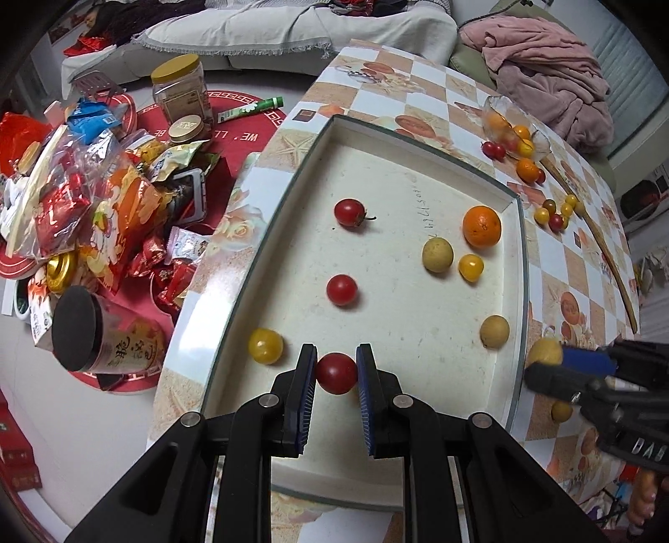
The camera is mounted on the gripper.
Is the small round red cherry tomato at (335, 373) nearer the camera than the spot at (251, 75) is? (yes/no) Yes
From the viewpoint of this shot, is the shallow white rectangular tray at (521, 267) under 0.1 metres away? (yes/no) No
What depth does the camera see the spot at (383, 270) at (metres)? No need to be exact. About 0.19 metres
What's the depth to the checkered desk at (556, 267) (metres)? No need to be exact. About 0.24 metres
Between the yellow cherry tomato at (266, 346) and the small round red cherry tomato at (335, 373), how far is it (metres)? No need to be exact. About 0.06 metres
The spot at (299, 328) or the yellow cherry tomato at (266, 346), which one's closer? The yellow cherry tomato at (266, 346)
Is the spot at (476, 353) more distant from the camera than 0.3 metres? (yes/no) No
